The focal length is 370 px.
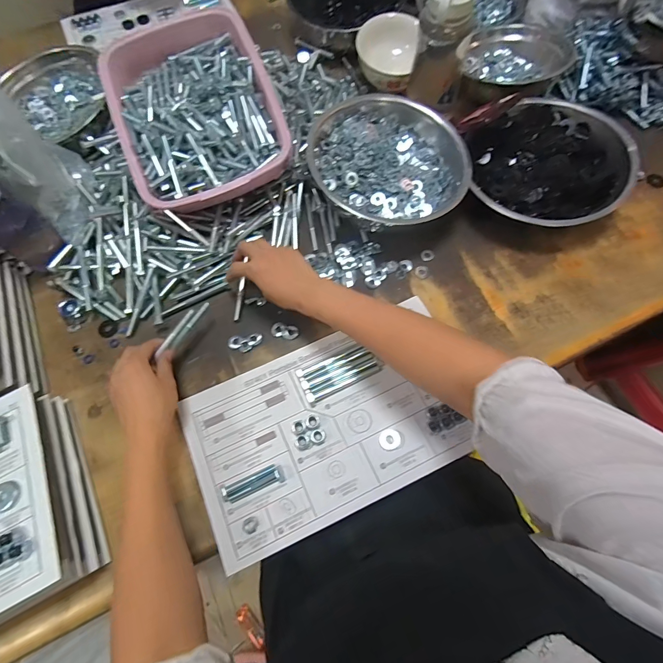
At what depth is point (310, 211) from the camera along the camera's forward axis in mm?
631

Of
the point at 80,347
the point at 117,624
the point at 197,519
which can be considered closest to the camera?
the point at 117,624

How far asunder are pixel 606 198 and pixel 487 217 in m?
0.179

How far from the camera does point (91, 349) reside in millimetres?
559

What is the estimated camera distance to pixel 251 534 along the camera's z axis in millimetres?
443

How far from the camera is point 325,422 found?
19.41 inches

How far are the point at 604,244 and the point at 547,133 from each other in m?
0.207

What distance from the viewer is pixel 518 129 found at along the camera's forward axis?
0.621 meters

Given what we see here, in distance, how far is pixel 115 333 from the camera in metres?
0.569

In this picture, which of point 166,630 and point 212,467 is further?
point 212,467

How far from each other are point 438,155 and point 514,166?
0.134 metres

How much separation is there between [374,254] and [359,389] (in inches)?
8.91

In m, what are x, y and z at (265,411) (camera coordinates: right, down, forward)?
(-0.090, 0.110, 0.505)

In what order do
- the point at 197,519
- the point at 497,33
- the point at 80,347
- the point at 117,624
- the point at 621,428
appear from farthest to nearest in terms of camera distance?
the point at 497,33
the point at 80,347
the point at 197,519
the point at 117,624
the point at 621,428

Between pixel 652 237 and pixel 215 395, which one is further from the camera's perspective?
pixel 652 237

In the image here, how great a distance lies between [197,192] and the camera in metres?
0.558

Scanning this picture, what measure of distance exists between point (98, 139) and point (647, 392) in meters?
1.473

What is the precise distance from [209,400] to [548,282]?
1.750ft

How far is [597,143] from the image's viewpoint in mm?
604

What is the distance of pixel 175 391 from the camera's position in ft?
1.505

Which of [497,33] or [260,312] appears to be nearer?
[260,312]

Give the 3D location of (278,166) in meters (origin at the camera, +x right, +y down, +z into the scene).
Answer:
(-0.082, -0.252, 0.565)

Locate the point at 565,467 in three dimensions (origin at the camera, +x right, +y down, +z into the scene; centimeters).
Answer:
(16.3, 9.5, 25.8)
